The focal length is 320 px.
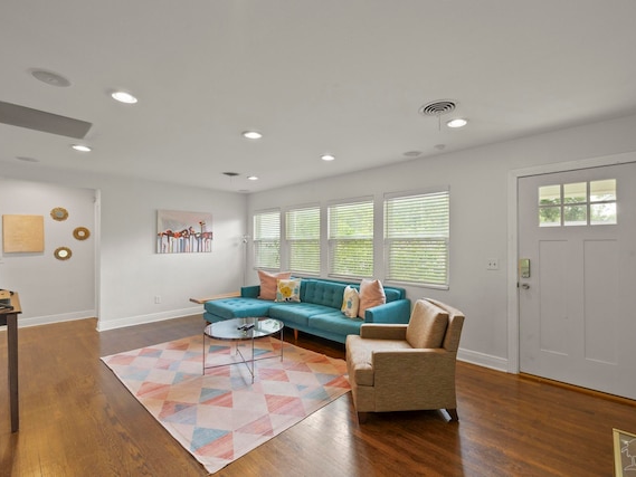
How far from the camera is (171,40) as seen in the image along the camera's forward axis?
1.74 m

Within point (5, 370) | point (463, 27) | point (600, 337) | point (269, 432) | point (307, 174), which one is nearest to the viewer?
point (463, 27)

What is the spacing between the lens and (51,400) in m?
2.84

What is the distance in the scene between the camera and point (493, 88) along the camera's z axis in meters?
2.24

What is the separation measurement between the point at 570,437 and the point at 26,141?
18.4 feet

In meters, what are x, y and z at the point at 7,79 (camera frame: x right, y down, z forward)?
(-2.03, -1.04, 2.15)

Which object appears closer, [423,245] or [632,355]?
[632,355]

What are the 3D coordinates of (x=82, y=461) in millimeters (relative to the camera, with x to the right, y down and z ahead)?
(-1473, 1398, 2048)

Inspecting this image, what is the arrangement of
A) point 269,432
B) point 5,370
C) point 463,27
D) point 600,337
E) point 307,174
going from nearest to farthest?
point 463,27 → point 269,432 → point 600,337 → point 5,370 → point 307,174

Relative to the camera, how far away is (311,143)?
11.4ft

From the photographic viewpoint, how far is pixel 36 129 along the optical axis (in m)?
3.00

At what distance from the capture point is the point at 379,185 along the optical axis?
4556 millimetres

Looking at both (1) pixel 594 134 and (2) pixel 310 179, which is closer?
(1) pixel 594 134

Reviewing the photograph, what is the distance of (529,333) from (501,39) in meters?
2.81

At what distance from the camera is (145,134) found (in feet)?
10.6

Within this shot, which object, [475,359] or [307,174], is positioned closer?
[475,359]

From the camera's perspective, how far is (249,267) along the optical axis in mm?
6921

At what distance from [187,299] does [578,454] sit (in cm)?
578

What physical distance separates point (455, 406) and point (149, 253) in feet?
17.0

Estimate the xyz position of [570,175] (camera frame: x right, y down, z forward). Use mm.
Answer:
(2407, -596, 2993)

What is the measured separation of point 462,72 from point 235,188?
4.92m

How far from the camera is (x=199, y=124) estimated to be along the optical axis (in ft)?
9.70

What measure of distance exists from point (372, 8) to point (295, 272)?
15.6ft
